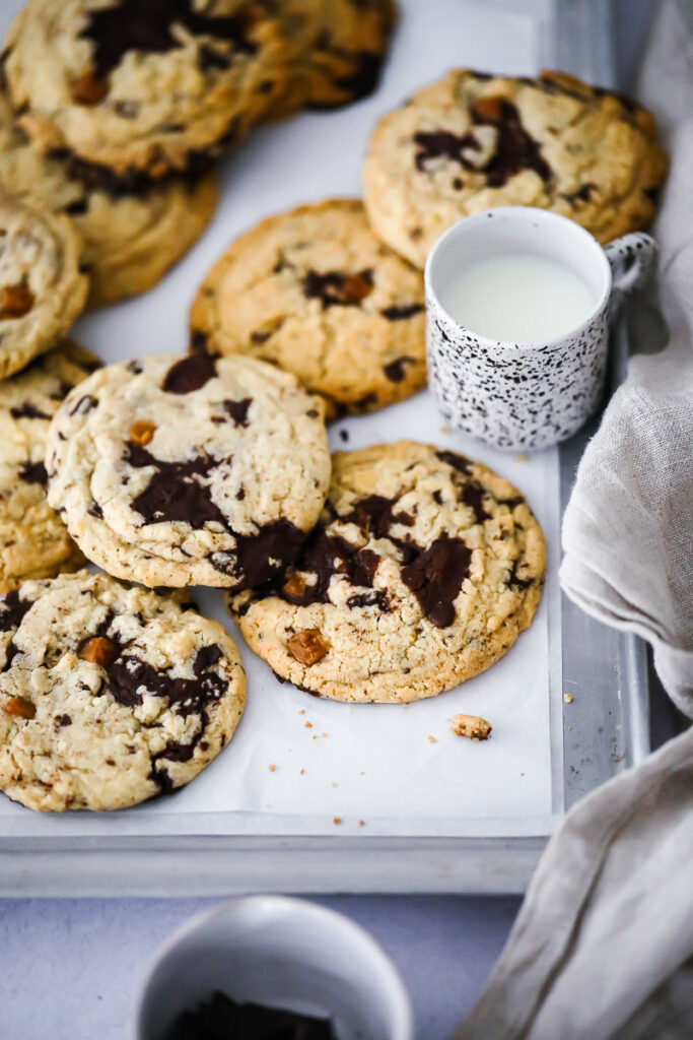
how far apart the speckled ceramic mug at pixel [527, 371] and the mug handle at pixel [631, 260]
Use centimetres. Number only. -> 6.9
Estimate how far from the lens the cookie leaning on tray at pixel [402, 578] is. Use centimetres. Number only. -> 46.9
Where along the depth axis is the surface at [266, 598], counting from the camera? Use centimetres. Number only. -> 47.7
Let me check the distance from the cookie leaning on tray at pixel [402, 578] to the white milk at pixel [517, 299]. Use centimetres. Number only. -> 9.9
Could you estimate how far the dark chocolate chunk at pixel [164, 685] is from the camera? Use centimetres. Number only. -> 45.9
